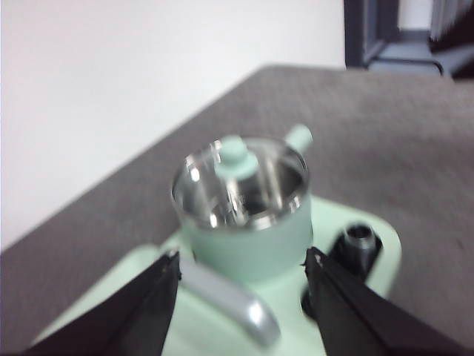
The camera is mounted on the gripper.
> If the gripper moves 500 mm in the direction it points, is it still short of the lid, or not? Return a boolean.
false
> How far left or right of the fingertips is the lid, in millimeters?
right by 3 mm
